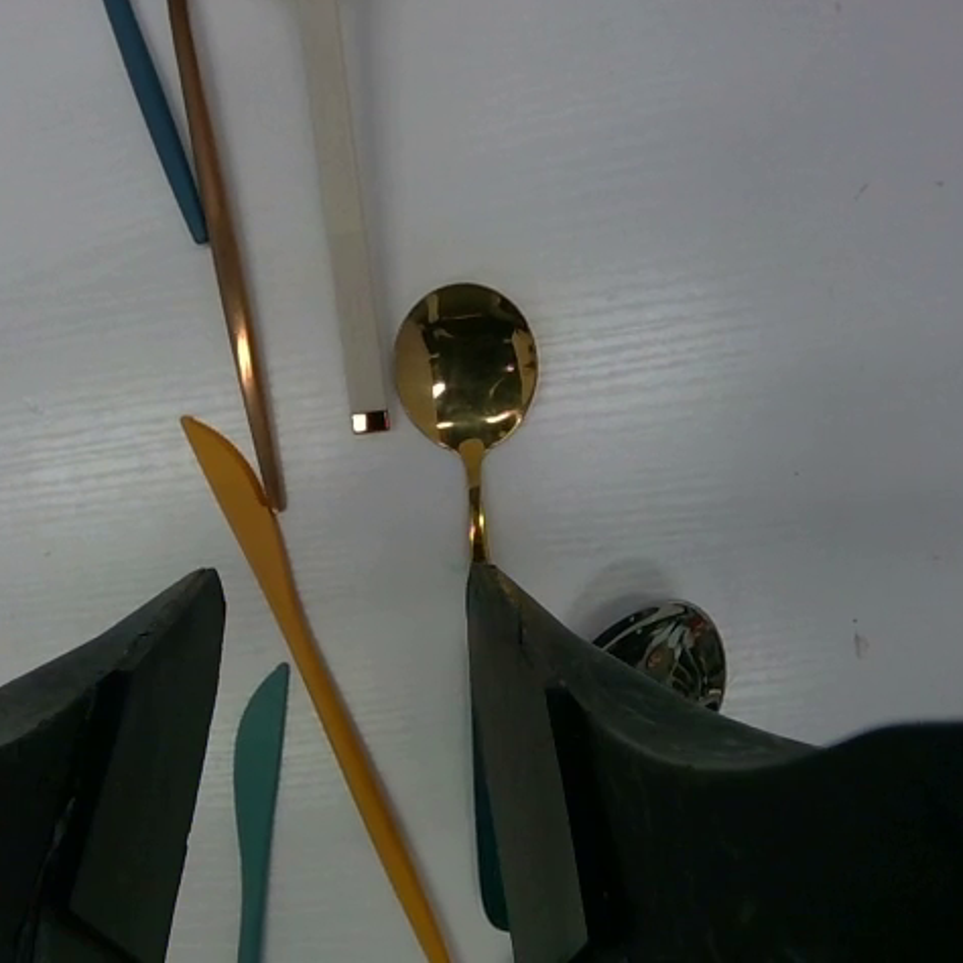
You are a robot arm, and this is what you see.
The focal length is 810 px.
The sideways direction that takes the gripper away from the teal knife at 257,760 is right.
To reach the teal knife at 257,760, the gold spoon at 464,344 would have to move horizontally in the image, toward the left.
The way the gold spoon at 464,344 must go, vertically in the frame, to land at the teal knife at 257,760 is down.
